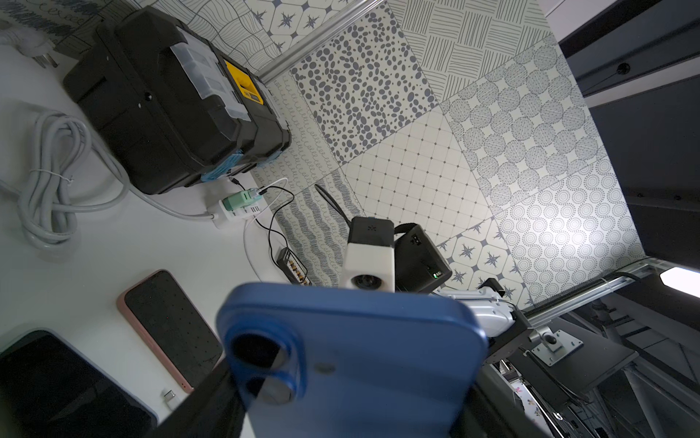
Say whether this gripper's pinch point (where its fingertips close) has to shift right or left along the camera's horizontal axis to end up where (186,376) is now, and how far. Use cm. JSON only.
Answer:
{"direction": "left", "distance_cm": 19.2}

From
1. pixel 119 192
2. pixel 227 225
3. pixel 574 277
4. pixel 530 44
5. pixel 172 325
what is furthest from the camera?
pixel 574 277

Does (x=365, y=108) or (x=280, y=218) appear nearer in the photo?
(x=365, y=108)

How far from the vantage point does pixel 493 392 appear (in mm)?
70

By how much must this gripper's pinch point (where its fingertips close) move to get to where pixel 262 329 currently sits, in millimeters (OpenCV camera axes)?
(-21, -24, -35)

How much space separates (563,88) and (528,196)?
28.3 cm

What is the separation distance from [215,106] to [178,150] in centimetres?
7.7

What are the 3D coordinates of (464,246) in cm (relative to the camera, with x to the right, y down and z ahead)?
(36.5, 9.5, 75.4)

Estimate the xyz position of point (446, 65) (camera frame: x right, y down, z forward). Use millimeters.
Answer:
(287, -394, 697)

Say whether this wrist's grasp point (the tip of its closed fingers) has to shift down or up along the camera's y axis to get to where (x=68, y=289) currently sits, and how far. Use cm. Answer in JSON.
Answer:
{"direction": "down", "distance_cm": 2.1}

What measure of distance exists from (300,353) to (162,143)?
390 millimetres

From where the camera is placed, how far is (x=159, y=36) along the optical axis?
0.317m

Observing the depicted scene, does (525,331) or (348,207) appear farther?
(348,207)

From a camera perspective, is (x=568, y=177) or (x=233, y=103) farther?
(x=568, y=177)

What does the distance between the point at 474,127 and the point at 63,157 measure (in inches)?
32.96

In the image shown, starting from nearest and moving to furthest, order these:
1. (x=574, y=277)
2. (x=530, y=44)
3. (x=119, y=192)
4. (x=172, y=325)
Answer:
(x=172, y=325) → (x=119, y=192) → (x=530, y=44) → (x=574, y=277)

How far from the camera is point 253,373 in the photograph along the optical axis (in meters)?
0.067

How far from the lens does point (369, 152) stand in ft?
2.457

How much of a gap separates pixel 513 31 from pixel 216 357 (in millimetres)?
967

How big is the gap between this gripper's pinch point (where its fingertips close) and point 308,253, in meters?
0.729

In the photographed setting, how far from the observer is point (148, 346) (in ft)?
0.927

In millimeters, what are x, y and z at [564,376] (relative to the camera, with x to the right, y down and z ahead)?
(562, 391, 629)

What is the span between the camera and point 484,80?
689 millimetres

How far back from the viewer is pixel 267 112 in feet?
1.844

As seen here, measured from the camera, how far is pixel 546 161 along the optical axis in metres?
0.697

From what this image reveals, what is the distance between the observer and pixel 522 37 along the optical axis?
2.177ft

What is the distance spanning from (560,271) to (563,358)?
226mm
